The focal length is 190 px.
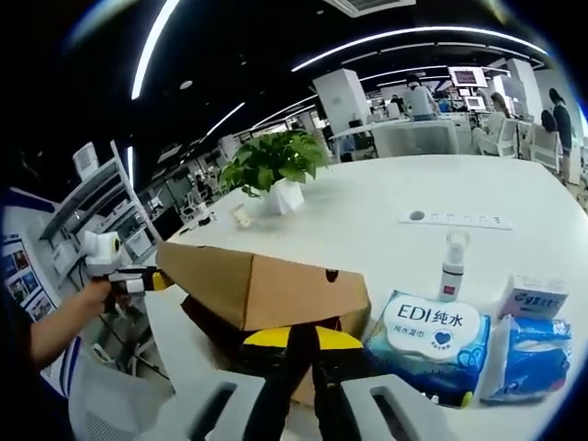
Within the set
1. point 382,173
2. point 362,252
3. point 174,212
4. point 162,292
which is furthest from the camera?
point 174,212

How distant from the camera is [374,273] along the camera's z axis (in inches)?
12.78

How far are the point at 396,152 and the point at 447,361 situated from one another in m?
1.098

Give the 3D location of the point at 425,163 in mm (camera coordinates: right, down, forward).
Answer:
(516, -308, 659)

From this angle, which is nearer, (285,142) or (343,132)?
(285,142)

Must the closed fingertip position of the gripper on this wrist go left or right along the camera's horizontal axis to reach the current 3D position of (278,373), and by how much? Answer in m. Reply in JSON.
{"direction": "left", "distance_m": 0.021}

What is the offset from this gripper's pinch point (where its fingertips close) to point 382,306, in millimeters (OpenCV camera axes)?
(108, 49, 135)

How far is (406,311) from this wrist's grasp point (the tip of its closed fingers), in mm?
114

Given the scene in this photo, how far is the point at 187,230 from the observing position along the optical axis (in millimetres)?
1199

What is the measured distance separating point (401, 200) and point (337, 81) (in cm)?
537.6

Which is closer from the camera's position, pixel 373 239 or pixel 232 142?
pixel 373 239

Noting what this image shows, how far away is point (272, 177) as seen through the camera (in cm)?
54.1

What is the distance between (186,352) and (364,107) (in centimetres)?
589.7

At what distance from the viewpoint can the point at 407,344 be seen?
0.143 metres

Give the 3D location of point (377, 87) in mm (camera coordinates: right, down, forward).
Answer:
(2413, -4890, 4624)

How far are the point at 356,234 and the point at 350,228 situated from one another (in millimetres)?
37

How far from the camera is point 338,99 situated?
13.977 ft

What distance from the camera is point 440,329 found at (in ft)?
0.449

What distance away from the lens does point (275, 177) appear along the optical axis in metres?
0.607

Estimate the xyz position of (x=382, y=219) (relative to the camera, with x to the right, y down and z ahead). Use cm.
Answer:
(19.7, -4.4, 45.3)

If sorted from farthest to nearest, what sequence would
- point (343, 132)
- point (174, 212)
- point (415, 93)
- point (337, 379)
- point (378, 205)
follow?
point (343, 132) > point (174, 212) > point (415, 93) > point (378, 205) > point (337, 379)

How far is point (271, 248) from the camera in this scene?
0.532 metres

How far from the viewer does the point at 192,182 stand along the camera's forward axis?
18.792 ft

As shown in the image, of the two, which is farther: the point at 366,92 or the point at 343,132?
the point at 366,92

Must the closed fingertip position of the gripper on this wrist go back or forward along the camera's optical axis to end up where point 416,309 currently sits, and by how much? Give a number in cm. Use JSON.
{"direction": "forward", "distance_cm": 4.5}

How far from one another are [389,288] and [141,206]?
2.233 meters

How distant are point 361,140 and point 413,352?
15.124 feet
